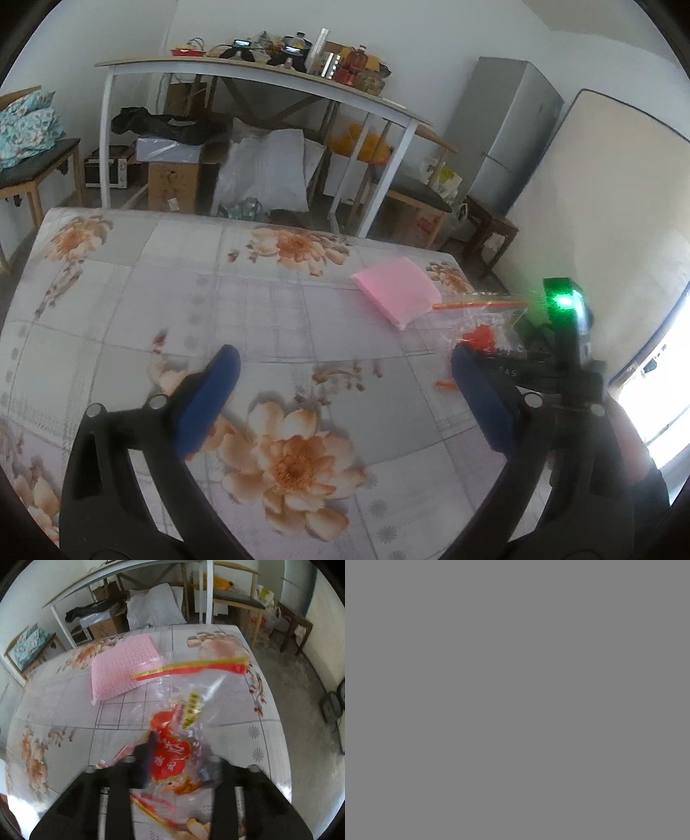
Find the distance between the flower-print table at (267, 301) and the camera. Report lengths in inches. -> The depth is 10.1 in.
Calculate the distance from the flower-print table at (267, 301) to point (206, 190). Report lengths in inches. -> Best guess: 44.3 in.
Give an estimate of the distance between point (266, 266) and point (346, 232). Report lengths in inches. -> Approximately 45.7 in.
What's the range from the camera to point (489, 172), in inches? -> 65.3 in or so.
Tell me the distance between point (541, 329) and point (274, 172). Report lengths in inches. -> Approximately 64.7 in.
100 in: is point (274, 172) farther than that from the camera? Answer yes or no. -> No.
